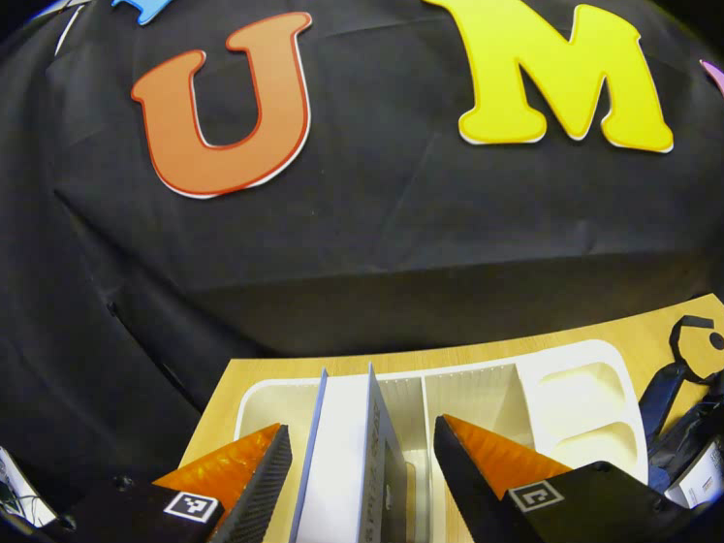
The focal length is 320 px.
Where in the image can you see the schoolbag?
(700,423)

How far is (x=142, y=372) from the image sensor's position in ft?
1.808

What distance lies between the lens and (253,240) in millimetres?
413

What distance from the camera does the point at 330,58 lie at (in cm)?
28.4

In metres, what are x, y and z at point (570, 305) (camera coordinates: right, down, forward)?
(0.331, 0.056, 0.405)

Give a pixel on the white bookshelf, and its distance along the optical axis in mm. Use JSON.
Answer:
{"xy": [577, 394], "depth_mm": 195}

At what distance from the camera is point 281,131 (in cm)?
33.5

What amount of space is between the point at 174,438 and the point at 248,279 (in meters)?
0.600

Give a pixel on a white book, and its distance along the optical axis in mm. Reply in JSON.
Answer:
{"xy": [340, 479], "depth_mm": 122}

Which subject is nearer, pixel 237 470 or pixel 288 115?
pixel 237 470

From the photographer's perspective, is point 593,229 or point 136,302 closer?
point 593,229

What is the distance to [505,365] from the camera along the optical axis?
22.2cm

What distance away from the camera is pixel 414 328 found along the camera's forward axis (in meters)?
0.463

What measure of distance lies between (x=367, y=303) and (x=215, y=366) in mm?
424

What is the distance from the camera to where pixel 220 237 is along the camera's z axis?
414mm

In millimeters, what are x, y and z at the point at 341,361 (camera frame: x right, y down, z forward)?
(-35, 172, 498)

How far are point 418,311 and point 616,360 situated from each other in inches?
11.43

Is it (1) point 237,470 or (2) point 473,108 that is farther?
(2) point 473,108

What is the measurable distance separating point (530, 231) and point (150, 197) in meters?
0.554

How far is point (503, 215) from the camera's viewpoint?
0.355m
